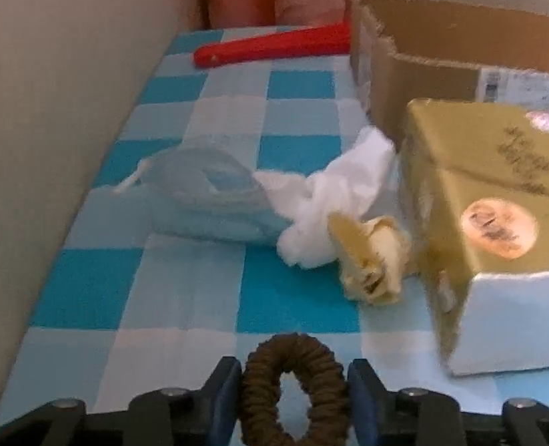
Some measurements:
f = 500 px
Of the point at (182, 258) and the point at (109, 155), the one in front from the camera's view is the point at (182, 258).
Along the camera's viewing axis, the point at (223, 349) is 20.5 centimeters out.
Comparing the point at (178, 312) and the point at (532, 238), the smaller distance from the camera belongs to the point at (532, 238).
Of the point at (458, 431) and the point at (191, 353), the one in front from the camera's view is the point at (458, 431).
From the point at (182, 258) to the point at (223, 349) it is 6.2 centimeters.
